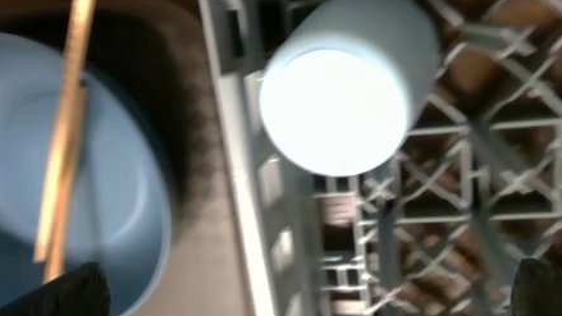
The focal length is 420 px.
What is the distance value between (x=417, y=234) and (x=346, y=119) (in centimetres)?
13.7

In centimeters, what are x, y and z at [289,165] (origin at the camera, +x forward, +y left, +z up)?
(22.0, -0.5, -0.4)

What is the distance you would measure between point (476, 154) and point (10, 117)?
0.312m

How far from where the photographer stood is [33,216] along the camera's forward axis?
1.080ft

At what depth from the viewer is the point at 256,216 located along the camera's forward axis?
0.581 feet

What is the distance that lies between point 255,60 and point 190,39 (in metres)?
0.093

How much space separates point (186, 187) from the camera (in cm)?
29.4

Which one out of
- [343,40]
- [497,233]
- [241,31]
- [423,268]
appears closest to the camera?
[343,40]

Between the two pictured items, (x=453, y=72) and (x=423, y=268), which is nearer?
(x=453, y=72)

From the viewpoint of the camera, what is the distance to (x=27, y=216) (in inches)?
12.98

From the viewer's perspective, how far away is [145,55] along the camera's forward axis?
0.268m

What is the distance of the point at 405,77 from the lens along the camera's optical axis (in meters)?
0.139

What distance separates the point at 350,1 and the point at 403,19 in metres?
0.024

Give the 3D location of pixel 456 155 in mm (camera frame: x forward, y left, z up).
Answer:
(233, -101, 2)

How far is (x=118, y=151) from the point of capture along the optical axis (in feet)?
0.959

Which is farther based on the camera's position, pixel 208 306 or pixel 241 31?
pixel 208 306

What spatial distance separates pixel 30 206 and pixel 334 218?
23.3 cm

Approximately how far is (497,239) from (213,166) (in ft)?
0.588

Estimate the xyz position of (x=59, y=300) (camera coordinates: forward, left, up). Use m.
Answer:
(0.080, 0.041, -0.027)

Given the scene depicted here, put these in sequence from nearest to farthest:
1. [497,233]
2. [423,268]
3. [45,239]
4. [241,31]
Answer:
1. [241,31]
2. [497,233]
3. [423,268]
4. [45,239]

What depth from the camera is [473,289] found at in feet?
0.825

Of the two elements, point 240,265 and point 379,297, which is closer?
point 379,297

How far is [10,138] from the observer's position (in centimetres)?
30.9
